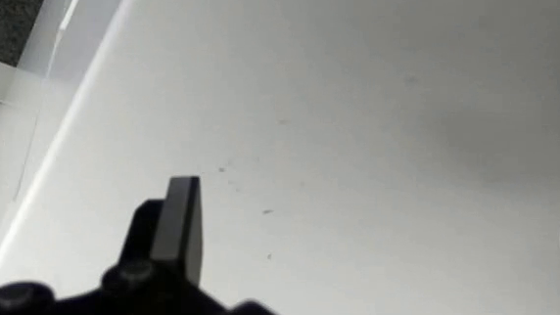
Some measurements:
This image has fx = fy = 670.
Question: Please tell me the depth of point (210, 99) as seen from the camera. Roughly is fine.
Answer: Roughly 0.30 meters

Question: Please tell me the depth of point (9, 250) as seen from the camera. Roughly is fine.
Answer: Roughly 0.37 meters

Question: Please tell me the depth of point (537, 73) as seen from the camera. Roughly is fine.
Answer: Roughly 0.31 meters

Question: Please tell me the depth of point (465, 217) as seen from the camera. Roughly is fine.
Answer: Roughly 0.38 meters

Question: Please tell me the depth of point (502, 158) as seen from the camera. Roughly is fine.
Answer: Roughly 0.34 meters

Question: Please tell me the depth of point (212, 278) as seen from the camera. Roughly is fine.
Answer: Roughly 0.40 meters

